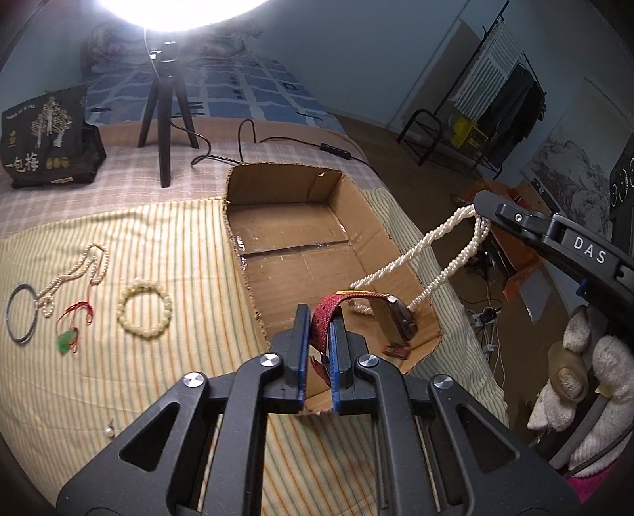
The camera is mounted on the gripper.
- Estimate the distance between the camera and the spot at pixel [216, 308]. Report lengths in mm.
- 218 mm.
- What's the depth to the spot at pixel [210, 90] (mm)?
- 565 mm.
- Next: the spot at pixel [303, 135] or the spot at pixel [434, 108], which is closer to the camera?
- The spot at pixel [303, 135].
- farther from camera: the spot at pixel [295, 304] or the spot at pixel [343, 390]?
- The spot at pixel [295, 304].
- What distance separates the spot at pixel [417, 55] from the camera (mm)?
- 1345 mm.
